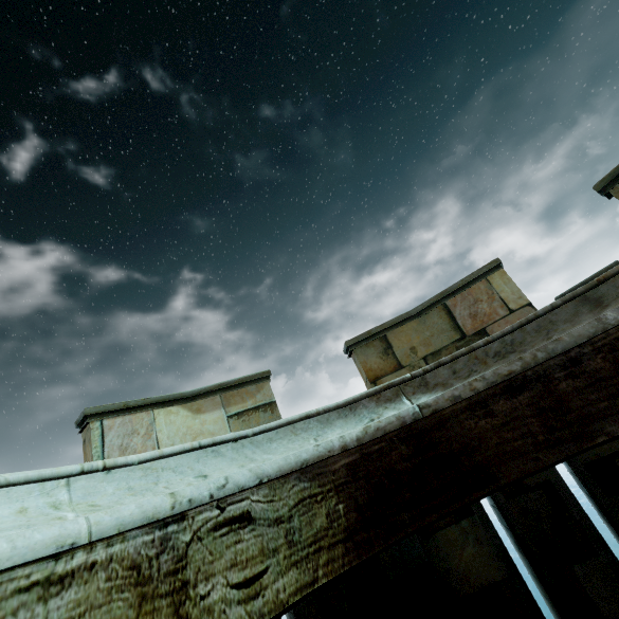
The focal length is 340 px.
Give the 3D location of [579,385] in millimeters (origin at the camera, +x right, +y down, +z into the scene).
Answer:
(1293, 370, 1585)

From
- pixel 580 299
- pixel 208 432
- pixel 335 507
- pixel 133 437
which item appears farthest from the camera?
pixel 208 432

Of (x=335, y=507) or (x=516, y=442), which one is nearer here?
(x=335, y=507)

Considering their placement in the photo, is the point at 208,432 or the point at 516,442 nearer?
the point at 516,442

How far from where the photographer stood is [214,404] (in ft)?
14.2

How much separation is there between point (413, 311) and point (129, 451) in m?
3.95

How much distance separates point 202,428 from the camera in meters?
4.14

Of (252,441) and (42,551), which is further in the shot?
(252,441)

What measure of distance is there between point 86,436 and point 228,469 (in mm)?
3355

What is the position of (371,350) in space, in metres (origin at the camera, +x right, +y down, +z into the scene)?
(0.91, 0.61, 4.86)

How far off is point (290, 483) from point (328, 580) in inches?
14.6

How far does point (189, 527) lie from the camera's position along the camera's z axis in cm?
115

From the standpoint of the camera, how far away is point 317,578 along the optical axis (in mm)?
1262

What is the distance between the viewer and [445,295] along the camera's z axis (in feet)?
15.5

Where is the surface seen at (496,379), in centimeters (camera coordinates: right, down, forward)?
(95, 36, 168)

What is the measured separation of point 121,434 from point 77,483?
10.1 feet

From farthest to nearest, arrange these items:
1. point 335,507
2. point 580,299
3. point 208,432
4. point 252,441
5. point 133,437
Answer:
point 208,432 > point 133,437 > point 580,299 > point 252,441 > point 335,507

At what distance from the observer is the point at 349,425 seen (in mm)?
1708

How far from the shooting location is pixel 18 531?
88cm

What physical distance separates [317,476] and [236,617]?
0.55 meters

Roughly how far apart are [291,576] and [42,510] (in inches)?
33.6

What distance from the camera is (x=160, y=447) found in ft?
12.5

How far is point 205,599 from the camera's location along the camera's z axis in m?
1.06
